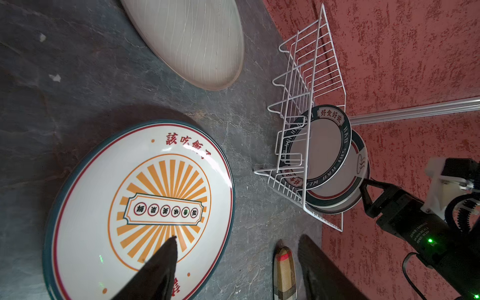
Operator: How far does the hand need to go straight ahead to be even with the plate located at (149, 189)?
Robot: 8.3 cm
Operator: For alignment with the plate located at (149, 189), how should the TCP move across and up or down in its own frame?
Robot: left by 9.7 cm and down by 3.2 cm
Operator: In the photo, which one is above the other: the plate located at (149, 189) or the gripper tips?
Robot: the plate located at (149, 189)
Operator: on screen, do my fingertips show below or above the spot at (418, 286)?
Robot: above
